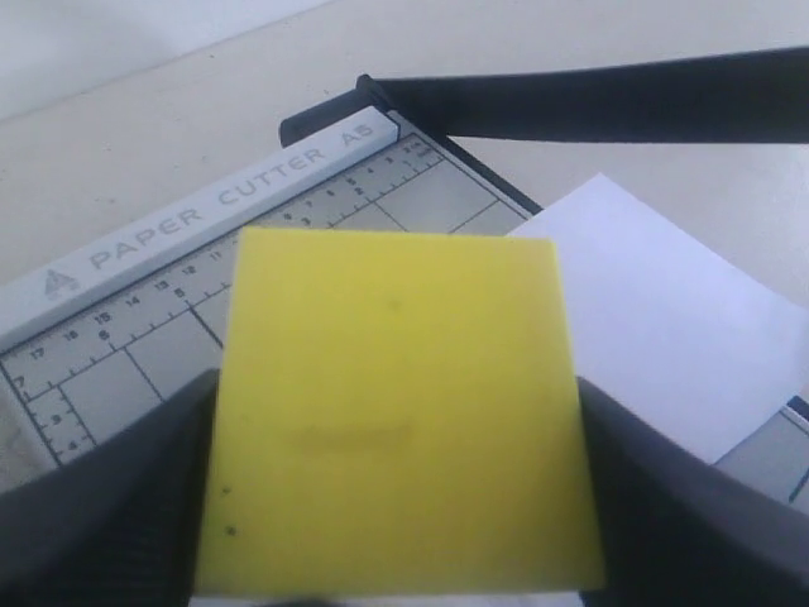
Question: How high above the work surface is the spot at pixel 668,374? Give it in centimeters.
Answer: 3.9 cm

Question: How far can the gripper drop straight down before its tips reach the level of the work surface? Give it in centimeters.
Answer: 9.3 cm

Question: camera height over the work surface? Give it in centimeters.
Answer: 20.7 cm

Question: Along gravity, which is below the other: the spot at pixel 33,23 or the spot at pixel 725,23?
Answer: The spot at pixel 725,23

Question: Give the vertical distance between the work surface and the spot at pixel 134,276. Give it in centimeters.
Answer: 4.1 cm

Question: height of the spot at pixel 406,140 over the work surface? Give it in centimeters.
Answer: 3.9 cm

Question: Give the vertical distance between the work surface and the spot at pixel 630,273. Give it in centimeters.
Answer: 3.9 cm

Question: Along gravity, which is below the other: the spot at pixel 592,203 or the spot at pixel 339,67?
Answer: The spot at pixel 339,67

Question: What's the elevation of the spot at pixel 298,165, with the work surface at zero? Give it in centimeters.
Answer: 4.6 cm

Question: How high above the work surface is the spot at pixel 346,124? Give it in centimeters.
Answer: 4.7 cm

